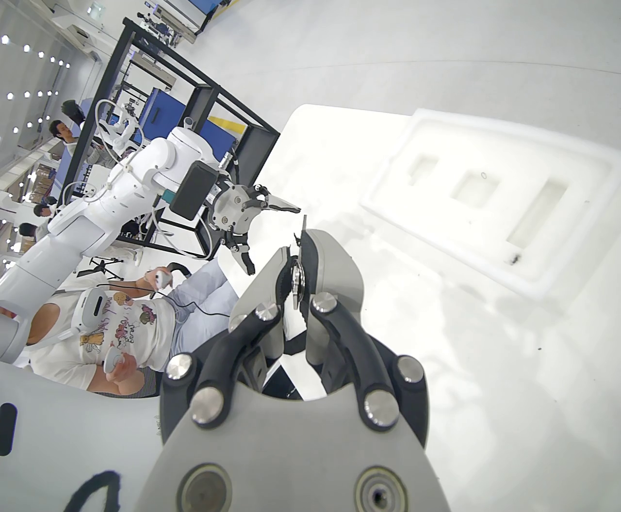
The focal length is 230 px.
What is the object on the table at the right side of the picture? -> It is a shallow white tray with rectangular recesses in it.
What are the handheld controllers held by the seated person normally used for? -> Controlling a device by hand
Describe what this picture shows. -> A gripper holds a small metal object over a white table, with a white robot arm, a seated person holding controllers and a bright workshop in the background.
Compute the depth of the small metal key @ (295, 282) in camera coordinates. No need to be exact. -> 113 millimeters
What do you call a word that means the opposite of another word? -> It is called an antonym.
Between the small metal key @ (295, 282) and the point at (259, 224), how far is it? No need to be exact. -> 620 millimeters
